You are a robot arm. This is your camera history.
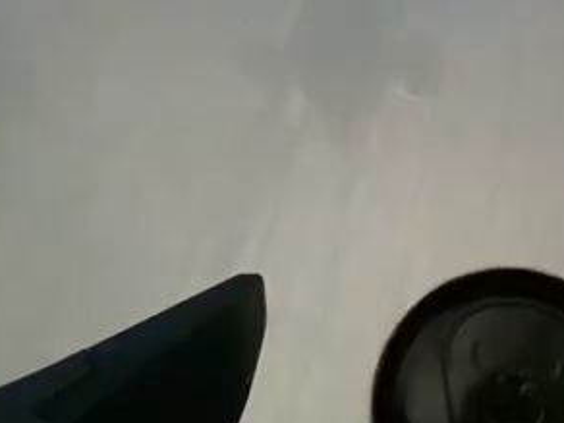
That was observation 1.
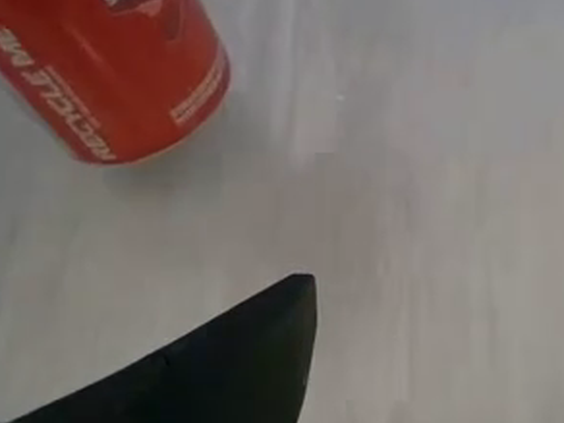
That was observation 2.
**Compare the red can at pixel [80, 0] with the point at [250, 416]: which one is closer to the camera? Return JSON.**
{"result": "point at [250, 416]"}

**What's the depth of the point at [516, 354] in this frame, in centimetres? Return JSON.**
{"result_cm": 19}

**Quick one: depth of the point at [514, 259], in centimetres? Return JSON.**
{"result_cm": 20}

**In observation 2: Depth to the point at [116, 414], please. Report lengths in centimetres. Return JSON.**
{"result_cm": 7}

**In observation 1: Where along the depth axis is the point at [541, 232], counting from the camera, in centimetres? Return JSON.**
{"result_cm": 28}

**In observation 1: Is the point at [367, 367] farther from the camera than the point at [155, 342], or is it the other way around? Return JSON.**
{"result": "point at [367, 367]"}

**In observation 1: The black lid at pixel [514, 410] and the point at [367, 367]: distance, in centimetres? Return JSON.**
{"result_cm": 16}

